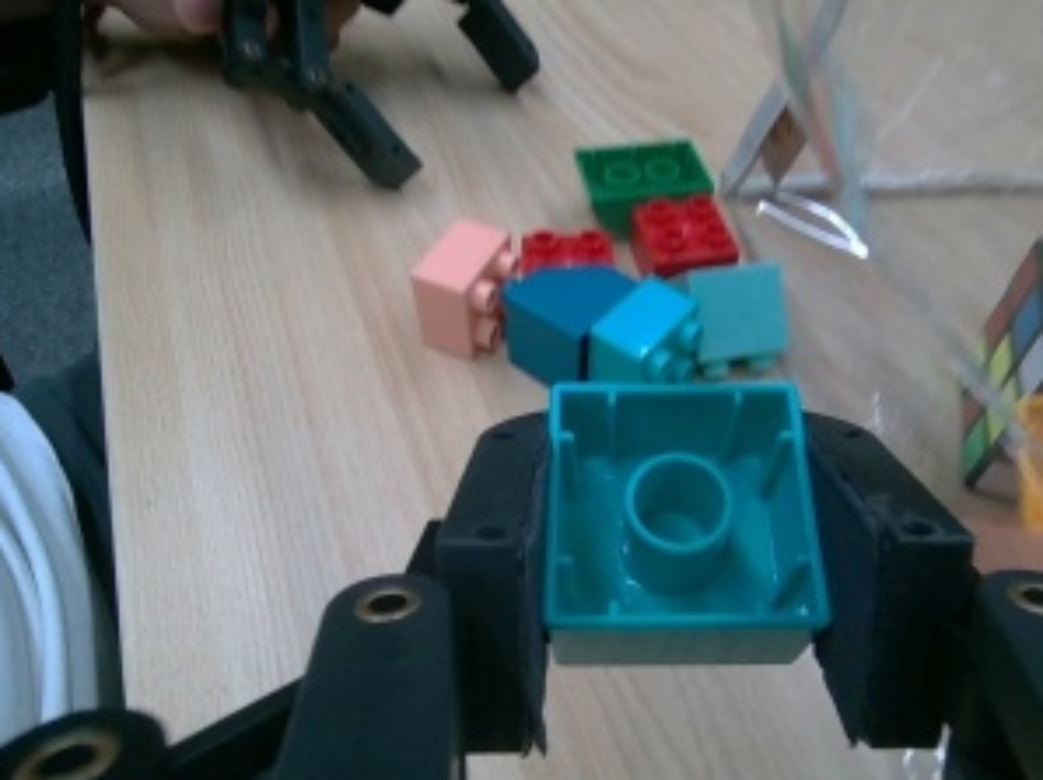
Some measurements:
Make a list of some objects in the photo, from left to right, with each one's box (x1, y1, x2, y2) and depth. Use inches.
1. orange toy brick: [410, 220, 514, 360]; 9.1 in
2. blue toy brick: [504, 266, 634, 385]; 8.9 in
3. pink toy brick: [518, 231, 616, 276]; 10.2 in
4. blue toy brick: [542, 385, 830, 665]; 4.6 in
5. red toy brick: [630, 196, 738, 280]; 10.6 in

